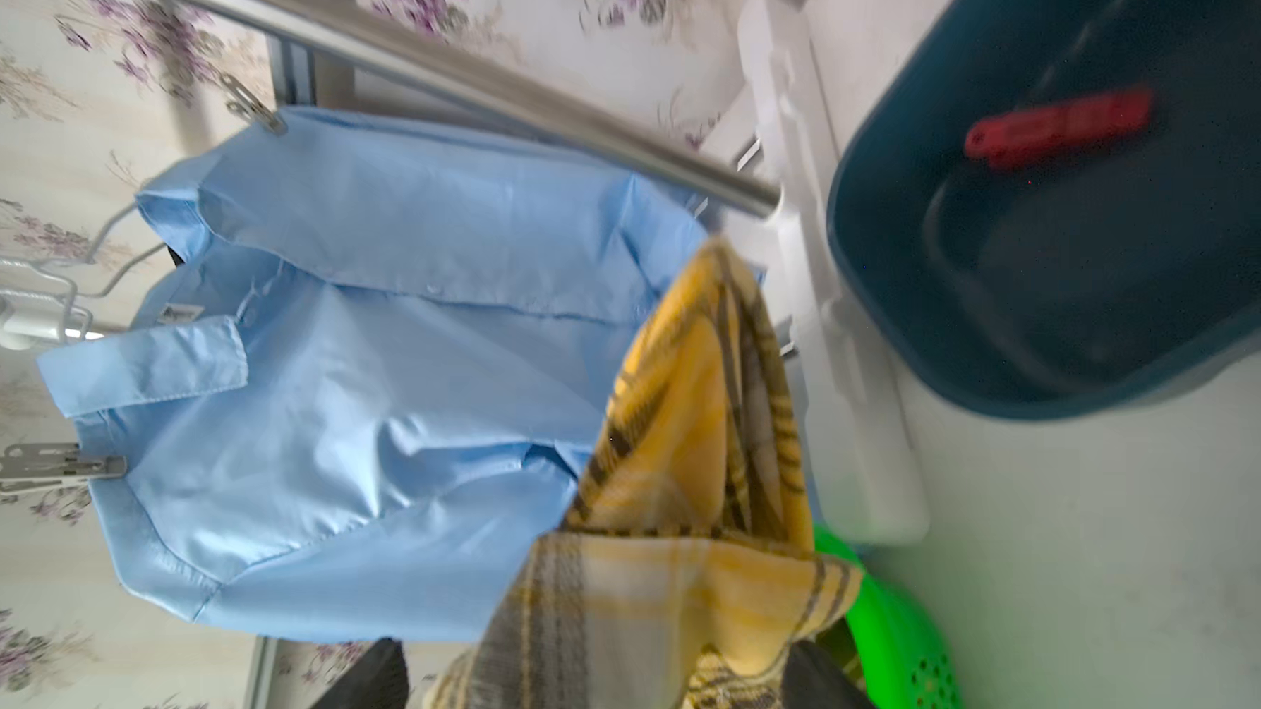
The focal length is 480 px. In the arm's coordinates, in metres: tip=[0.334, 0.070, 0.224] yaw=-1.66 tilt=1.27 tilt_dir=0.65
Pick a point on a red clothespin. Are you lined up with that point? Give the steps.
Red clothespin: pixel (1018, 138)
Spot straight below the gripper: (1109, 621)
Error right in the picture ≈ 0.023 m (measured parallel to the ground, though from here the point appears left of the landing spot)
Error up in the picture ≈ 0.190 m
Picture right, in the arm's axes = (cos(yaw), sin(yaw)) = (cos(-1.66), sin(-1.66)) = (-0.089, -0.996)
Picture up, in the arm's axes = (-sin(yaw), cos(yaw)) = (0.996, -0.089)
Move = error right × picture right + error up × picture up = 0.023 × (-0.089, -0.996) + 0.190 × (0.996, -0.089) = (0.187, -0.040) m
Target = tip + move = (0.334, 0.070) + (0.187, -0.040) = (0.521, 0.030) m
Length of the move = √(0.187² + (-0.040)²) = 0.191 m
Lined up (within 0.02 m)? 0.191 ≥ 0.02, so no
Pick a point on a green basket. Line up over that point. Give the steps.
Green basket: pixel (901, 647)
Spot straight below the gripper: (1109, 621)
Error right in the picture ≈ -0.044 m
Error up in the picture ≈ -0.011 m
Picture right, in the arm's axes = (cos(yaw), sin(yaw)) = (cos(-1.66), sin(-1.66)) = (-0.089, -0.996)
Picture up, in the arm's axes = (-sin(yaw), cos(yaw)) = (0.996, -0.089)
Move = error right × picture right + error up × picture up = -0.044 × (-0.089, -0.996) + (-0.011) × (0.996, -0.089) = (-0.007, 0.045) m
Target = tip + move = (0.334, 0.070) + (-0.007, 0.045) = (0.327, 0.115) m
Length of the move = √((-0.007)² + 0.045²) = 0.046 m
Lined up already (within 0.02 m)? 0.046 ≥ 0.02, so no
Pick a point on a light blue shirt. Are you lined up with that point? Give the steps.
Light blue shirt: pixel (425, 276)
Spot straight below the gripper: (1109, 621)
Error right in the picture ≈ -0.291 m
Error up in the picture ≈ 0.237 m
Picture right, in the arm's axes = (cos(yaw), sin(yaw)) = (cos(-1.66), sin(-1.66)) = (-0.089, -0.996)
Picture up, in the arm's axes = (-sin(yaw), cos(yaw)) = (0.996, -0.089)
Move = error right × picture right + error up × picture up = -0.291 × (-0.089, -0.996) + 0.237 × (0.996, -0.089) = (0.262, 0.269) m
Target = tip + move = (0.334, 0.070) + (0.262, 0.269) = (0.596, 0.339) m
Length of the move = √(0.262² + 0.269²) = 0.376 m
Lined up (within 0.02 m)? 0.376 ≥ 0.02, so no
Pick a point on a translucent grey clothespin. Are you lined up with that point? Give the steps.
Translucent grey clothespin: pixel (30, 467)
Spot straight below the gripper: (1109, 621)
Error right in the picture ≈ -0.284 m
Error up in the picture ≈ 0.065 m
Picture right, in the arm's axes = (cos(yaw), sin(yaw)) = (cos(-1.66), sin(-1.66)) = (-0.089, -0.996)
Picture up, in the arm's axes = (-sin(yaw), cos(yaw)) = (0.996, -0.089)
Move = error right × picture right + error up × picture up = -0.284 × (-0.089, -0.996) + 0.065 × (0.996, -0.089) = (0.090, 0.277) m
Target = tip + move = (0.334, 0.070) + (0.090, 0.277) = (0.424, 0.347) m
Length of the move = √(0.090² + 0.277²) = 0.291 m
Lined up (within 0.02 m)? 0.291 ≥ 0.02, so no
